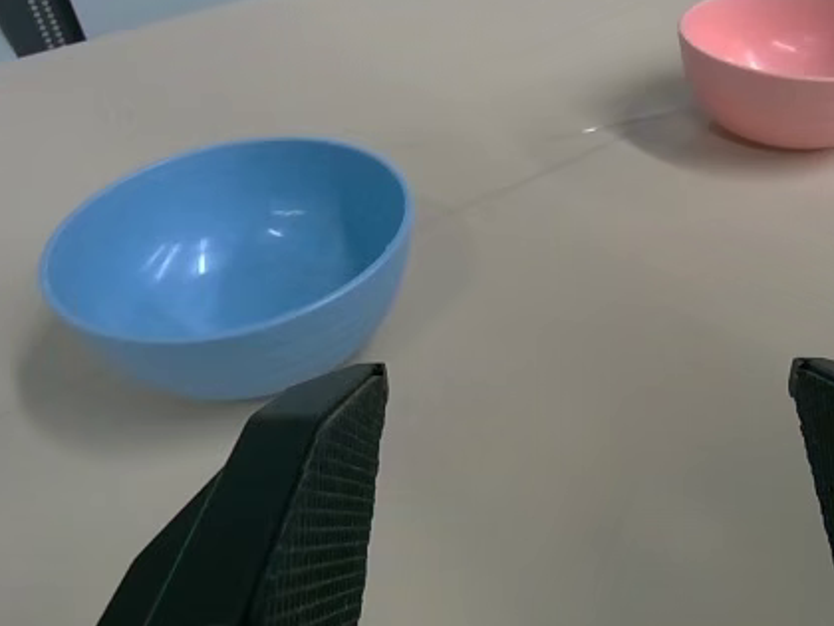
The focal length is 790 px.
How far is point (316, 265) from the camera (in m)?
0.34
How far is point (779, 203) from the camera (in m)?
0.38
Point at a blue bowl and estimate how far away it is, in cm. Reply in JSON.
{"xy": [225, 263], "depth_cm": 33.6}
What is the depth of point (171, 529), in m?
0.07
